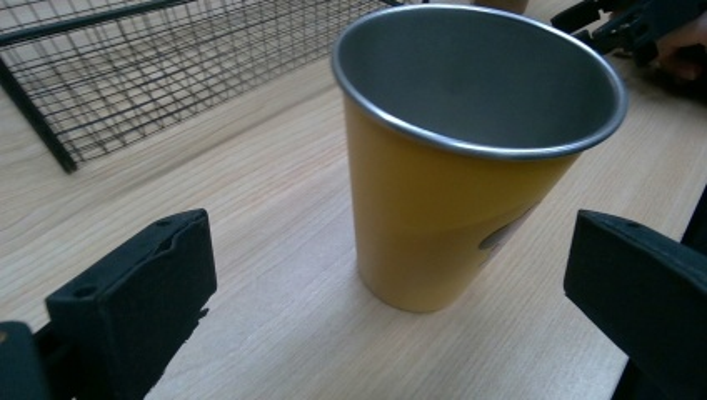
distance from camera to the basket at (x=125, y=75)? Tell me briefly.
29.3 centimetres, roughly.

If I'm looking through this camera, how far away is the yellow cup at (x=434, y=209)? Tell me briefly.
Approximately 10.6 centimetres.

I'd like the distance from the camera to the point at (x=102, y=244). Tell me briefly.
It's about 19.1 centimetres away.

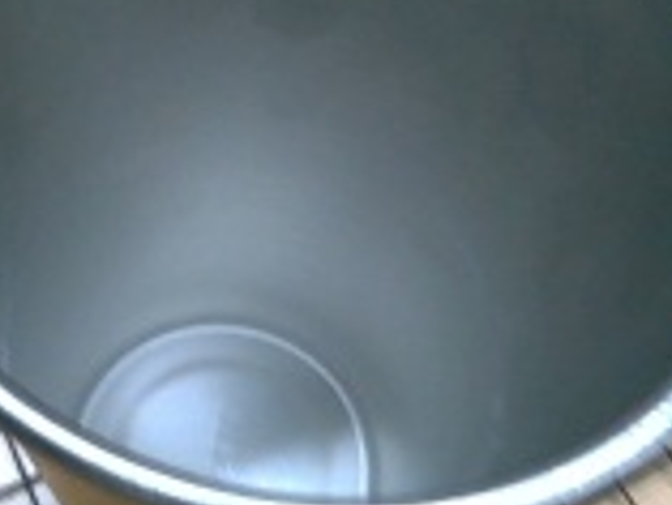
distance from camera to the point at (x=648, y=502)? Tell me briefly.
19.3 centimetres, roughly.

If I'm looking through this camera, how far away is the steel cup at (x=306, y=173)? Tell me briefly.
Approximately 14.8 centimetres.

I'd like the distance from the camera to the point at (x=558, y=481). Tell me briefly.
It's about 6.9 centimetres away.

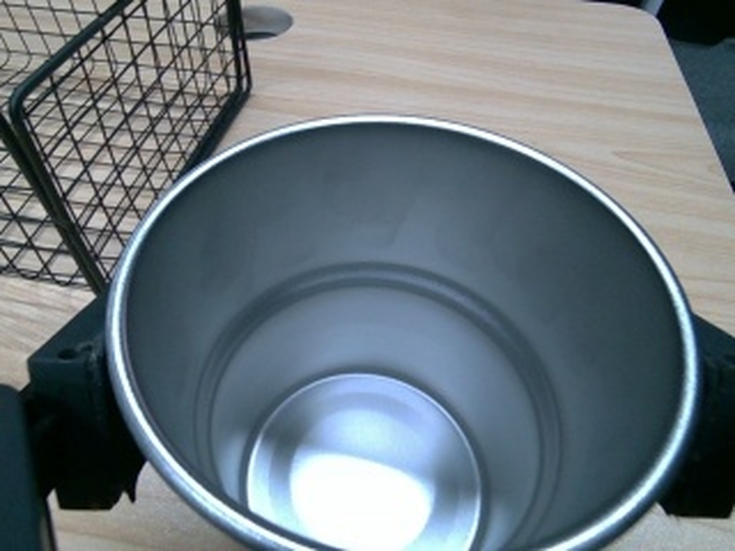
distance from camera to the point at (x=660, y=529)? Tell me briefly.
13.2 centimetres, roughly.

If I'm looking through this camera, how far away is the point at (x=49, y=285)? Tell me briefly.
Approximately 16.8 centimetres.

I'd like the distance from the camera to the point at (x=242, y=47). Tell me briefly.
It's about 23.7 centimetres away.

